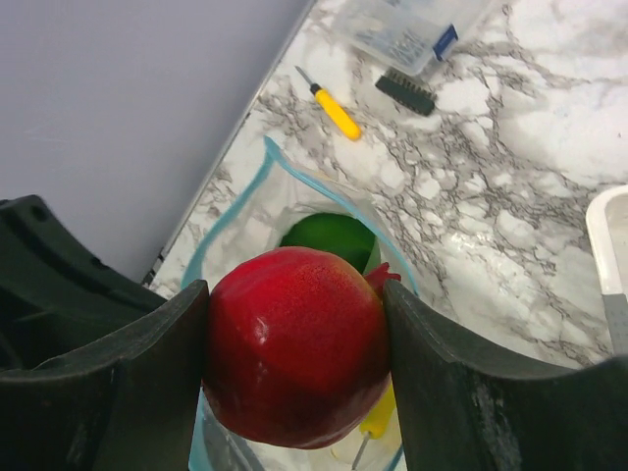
In the actual world, point <414, 385> is how far from point <42, 26>? Roughly is fine. Reply in plain English.
Answer:
Estimated: 50 cm.
How far away from the viewer does point <560, 97> sit? Roughly is fine. Reply in plain English.
Answer:
About 34 cm.
Point <80, 109> is it farther from camera than point <414, 385>? Return a boolean.
Answer:
true
Distance between point <80, 109> and point <62, 111> please
Roughly is fine. Reply in plain English.
Answer:
Roughly 2 cm.
Is point <430, 37> less than 22 cm out from the lens? Return a boolean.
Answer:
false
Kindly provide the distance between point <430, 37> and point <431, 108>. Roughly is fine. Reply in plain English.
Answer:
I get 7 cm.
